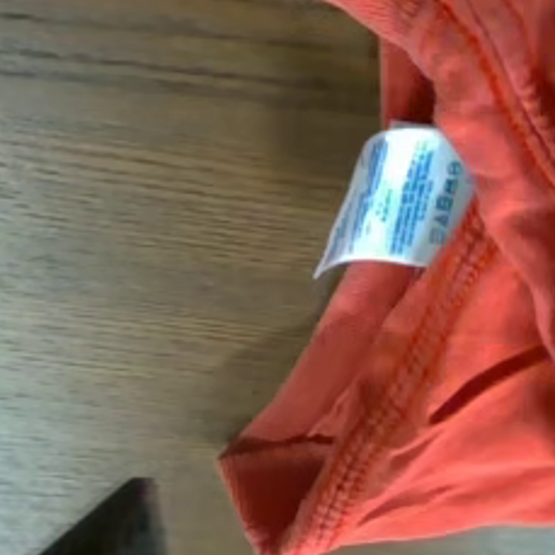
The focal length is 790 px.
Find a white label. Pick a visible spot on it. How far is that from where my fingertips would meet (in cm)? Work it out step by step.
Where the fingertips would meet: pixel (363, 517), depth ≈ 9.5 cm
White label: pixel (408, 192), depth ≈ 15.4 cm
Forward = object depth - fingertip depth = 15.4 - 9.5 = 5.9 cm
Right of the fingertips ≈ 0.8 cm
Down from the fingertips ≈ -4.3 cm
Distance = √(forward² + right² + down²) = √(5.9² + 0.8² + (-4.3)²) = 7.3 cm
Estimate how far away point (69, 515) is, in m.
0.230
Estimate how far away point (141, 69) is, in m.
0.150
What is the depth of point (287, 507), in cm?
20.2
